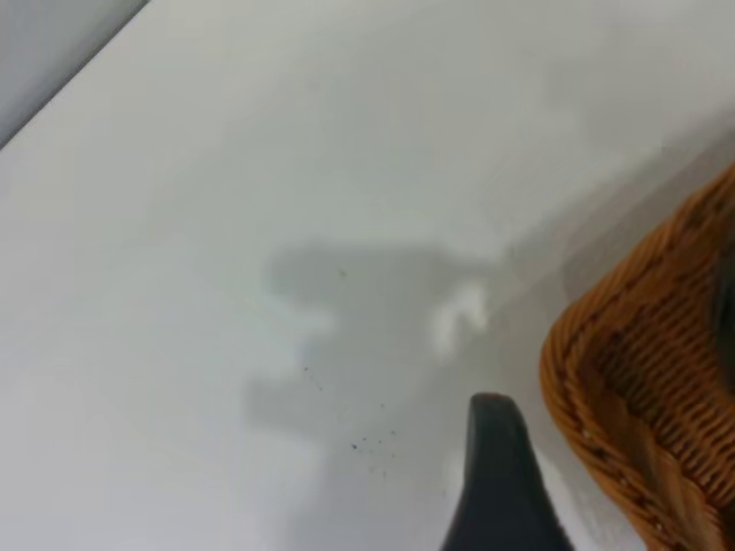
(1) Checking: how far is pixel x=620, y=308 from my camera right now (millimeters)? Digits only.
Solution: 299
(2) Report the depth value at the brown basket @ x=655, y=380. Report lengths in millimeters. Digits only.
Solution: 308
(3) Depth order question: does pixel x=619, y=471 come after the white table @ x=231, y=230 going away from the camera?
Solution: No
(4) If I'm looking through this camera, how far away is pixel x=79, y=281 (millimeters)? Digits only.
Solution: 398
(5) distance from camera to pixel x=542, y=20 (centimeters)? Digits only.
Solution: 38.2
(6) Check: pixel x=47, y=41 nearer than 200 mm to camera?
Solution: No
